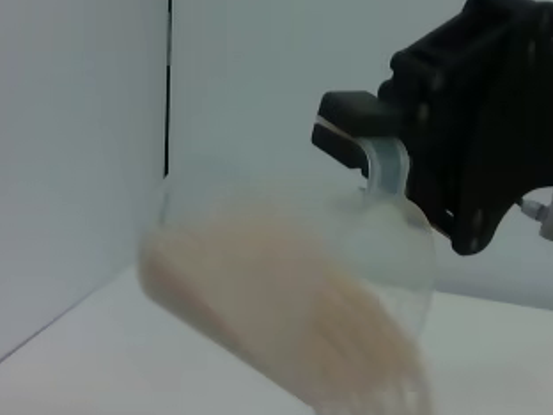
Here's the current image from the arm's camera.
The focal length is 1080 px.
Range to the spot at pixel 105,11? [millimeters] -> 767
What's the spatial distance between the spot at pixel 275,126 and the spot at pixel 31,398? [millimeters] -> 323
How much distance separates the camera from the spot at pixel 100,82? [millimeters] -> 775
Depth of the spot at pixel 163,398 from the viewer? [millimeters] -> 671
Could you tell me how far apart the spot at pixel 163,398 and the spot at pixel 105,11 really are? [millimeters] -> 281
